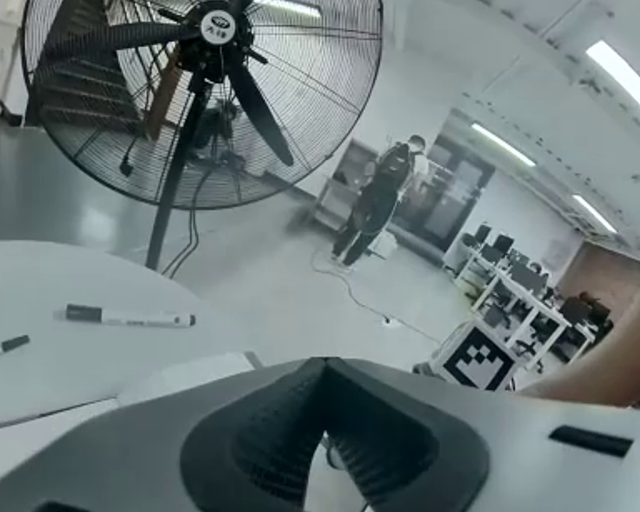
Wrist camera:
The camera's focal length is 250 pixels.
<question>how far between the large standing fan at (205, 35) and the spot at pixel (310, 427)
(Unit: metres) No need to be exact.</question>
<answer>Roughly 0.5 meters.</answer>
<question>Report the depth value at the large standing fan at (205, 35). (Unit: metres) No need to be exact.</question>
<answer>It's 0.3 meters away.</answer>
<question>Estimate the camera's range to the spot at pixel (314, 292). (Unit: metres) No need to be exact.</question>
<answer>Approximately 2.0 meters.</answer>
